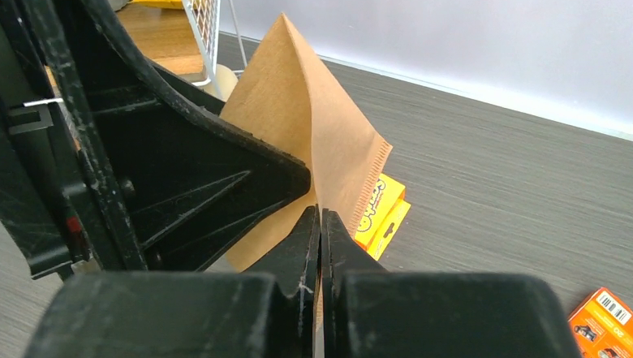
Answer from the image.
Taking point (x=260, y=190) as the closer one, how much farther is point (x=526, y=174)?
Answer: 38 cm.
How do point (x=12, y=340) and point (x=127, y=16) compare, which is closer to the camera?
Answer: Point (x=127, y=16).
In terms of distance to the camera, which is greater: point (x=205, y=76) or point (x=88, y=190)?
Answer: Point (x=205, y=76).
